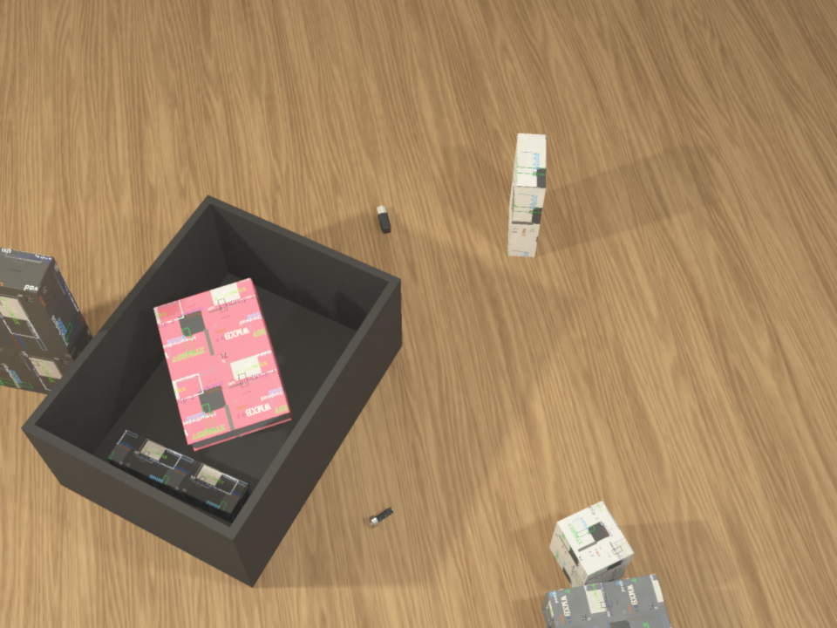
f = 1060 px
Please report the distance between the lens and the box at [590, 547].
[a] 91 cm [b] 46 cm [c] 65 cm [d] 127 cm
d
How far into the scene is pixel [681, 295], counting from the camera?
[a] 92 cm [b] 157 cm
b
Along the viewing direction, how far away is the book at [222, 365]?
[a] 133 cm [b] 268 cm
a
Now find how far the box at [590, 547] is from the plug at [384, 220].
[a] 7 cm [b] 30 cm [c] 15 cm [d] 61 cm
d
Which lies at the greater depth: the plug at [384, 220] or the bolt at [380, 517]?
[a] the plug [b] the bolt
a
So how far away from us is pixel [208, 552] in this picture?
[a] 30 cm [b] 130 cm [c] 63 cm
b
